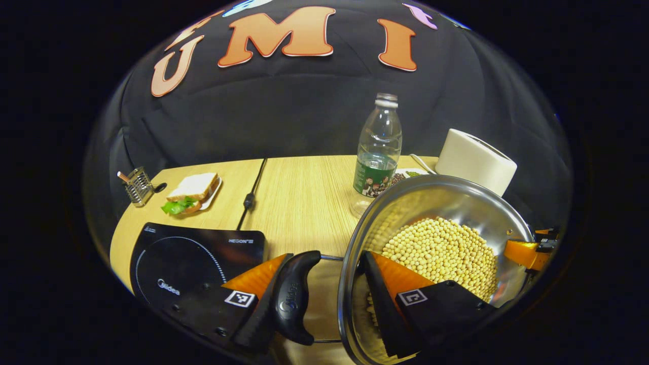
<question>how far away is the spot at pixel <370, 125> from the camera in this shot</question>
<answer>7.4 inches</answer>
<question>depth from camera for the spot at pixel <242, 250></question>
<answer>6.3 inches</answer>
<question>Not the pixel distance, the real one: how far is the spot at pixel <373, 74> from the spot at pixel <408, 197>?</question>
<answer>16.5 inches</answer>
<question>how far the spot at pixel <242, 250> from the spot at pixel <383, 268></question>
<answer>6.1 inches</answer>
